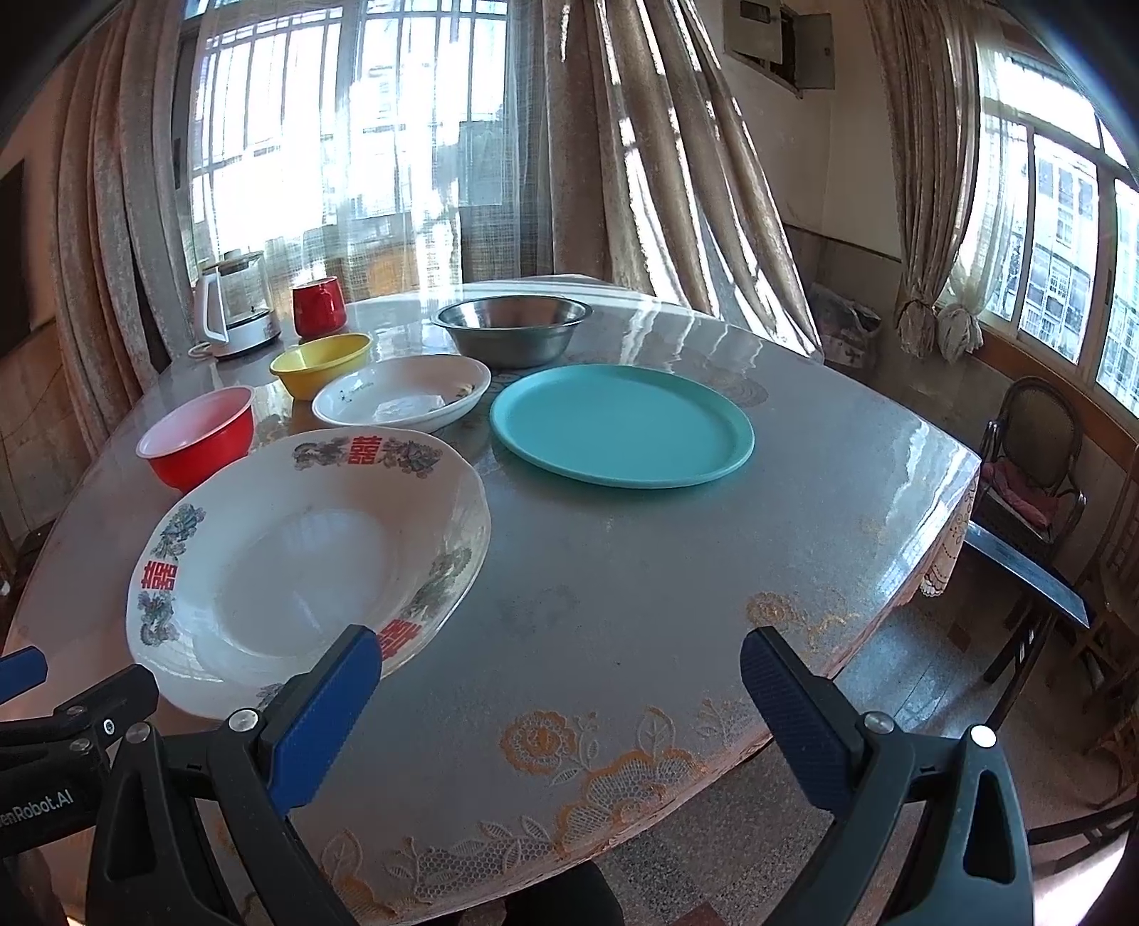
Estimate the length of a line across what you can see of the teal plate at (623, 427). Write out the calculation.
True size ≈ 20.3 cm
Opposite edges: (489, 413), (755, 440)
Apparent size = sqrt((755 - 489)^2 + (440 - 413)^2) = 267 px
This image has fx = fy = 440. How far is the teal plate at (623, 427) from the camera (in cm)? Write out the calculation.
Distance = focal length * true size / apparent size = 440 * 20.3 / 267 = 33.5 cm
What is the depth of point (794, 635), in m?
0.18
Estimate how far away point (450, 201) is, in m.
0.98
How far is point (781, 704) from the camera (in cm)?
8.0
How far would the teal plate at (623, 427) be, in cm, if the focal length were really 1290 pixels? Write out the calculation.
Distance = focal length * true size / apparent size = 1290 * 20.3 / 267 = 98.1 cm
